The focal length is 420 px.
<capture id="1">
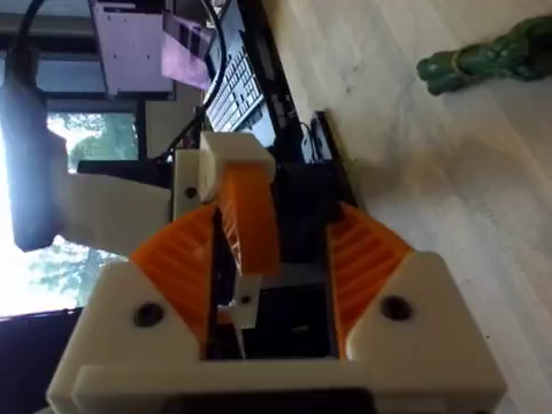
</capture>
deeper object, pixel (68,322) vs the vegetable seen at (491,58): pixel (68,322)
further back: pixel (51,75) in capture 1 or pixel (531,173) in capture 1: pixel (51,75) in capture 1
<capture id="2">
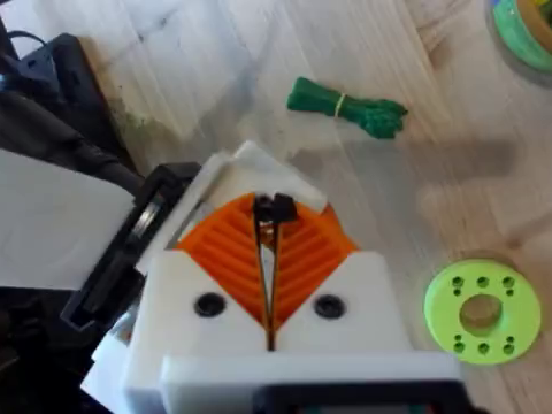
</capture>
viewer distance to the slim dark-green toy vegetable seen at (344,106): 361 millimeters
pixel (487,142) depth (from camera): 369 millimeters
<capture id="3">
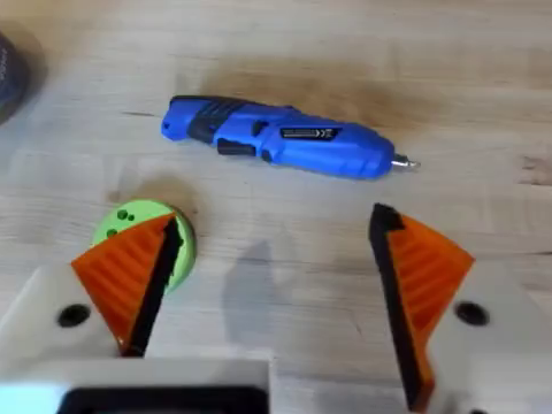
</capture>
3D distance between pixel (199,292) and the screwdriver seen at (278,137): 157 millimeters
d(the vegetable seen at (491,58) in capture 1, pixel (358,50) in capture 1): 226 millimeters
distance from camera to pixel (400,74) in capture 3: 415 millimeters
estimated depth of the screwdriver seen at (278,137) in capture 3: 362 millimeters
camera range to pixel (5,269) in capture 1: 2504 millimeters
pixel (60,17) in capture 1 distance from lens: 2454 millimeters
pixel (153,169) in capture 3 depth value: 408 millimeters
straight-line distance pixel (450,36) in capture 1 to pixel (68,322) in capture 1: 1678 millimeters
